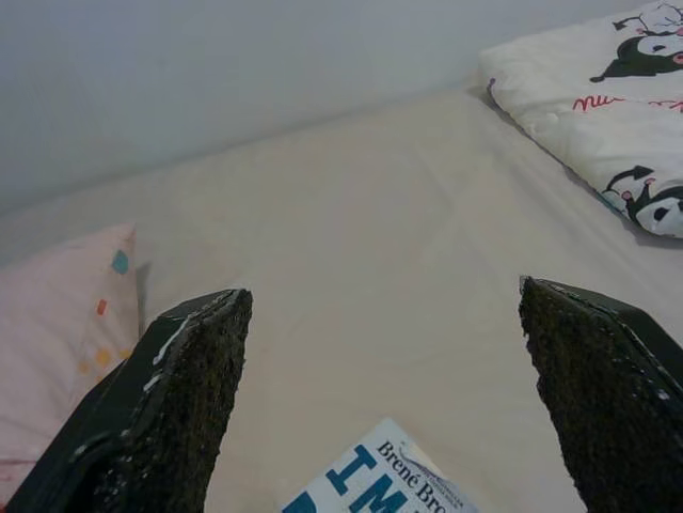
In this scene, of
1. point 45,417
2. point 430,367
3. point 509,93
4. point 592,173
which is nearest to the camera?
point 45,417

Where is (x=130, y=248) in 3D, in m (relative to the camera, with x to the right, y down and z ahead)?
(-0.273, -0.015, 0.550)

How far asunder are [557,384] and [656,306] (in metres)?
0.436

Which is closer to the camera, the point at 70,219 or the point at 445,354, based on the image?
the point at 445,354

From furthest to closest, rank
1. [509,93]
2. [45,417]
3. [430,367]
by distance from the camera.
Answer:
[509,93], [430,367], [45,417]

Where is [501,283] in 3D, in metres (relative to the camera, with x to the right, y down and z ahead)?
(0.175, 0.026, 0.497)

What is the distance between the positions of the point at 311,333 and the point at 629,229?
0.391 meters

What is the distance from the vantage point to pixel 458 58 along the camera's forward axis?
0.869m

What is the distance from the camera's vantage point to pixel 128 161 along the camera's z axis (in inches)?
34.74

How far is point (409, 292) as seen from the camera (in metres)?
0.514

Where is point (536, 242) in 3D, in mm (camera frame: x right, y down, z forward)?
(230, -22, 531)

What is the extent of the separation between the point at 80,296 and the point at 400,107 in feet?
2.175

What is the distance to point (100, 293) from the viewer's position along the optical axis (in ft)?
1.535

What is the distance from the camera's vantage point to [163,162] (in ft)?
2.935

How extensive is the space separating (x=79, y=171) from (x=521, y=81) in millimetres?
856

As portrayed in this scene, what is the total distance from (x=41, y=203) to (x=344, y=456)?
861 millimetres

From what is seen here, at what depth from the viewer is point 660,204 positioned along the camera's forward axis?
18.68 inches

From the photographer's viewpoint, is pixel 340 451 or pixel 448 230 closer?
pixel 340 451

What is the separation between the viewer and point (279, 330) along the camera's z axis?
50.7 centimetres

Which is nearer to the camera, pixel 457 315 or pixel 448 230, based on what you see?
pixel 457 315

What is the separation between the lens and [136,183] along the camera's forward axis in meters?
0.867

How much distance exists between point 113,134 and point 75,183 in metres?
0.142

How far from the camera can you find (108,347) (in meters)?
0.430
